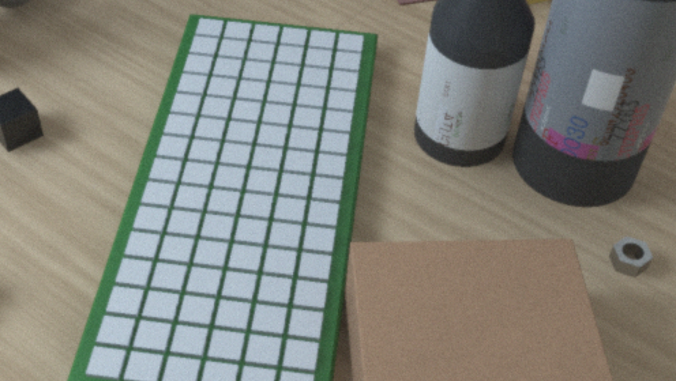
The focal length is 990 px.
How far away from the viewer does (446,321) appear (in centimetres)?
47.9

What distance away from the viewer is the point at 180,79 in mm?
628

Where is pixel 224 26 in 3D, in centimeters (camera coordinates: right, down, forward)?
(-7.7, -11.1, 67.0)

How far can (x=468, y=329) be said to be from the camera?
1.564 ft

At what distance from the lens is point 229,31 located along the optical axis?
0.66 meters

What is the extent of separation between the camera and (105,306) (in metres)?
0.51

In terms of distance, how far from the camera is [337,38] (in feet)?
2.19

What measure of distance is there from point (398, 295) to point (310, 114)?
16.6 cm

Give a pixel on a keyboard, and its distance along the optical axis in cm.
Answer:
(236, 233), 54.6 cm

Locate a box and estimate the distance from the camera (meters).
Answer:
(479,370), 0.462 meters

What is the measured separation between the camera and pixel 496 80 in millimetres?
563

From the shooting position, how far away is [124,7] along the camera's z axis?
0.70 m

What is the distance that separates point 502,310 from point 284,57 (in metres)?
0.25

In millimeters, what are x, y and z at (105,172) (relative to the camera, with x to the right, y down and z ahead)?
(-140, -11, 594)

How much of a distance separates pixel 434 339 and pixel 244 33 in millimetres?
281
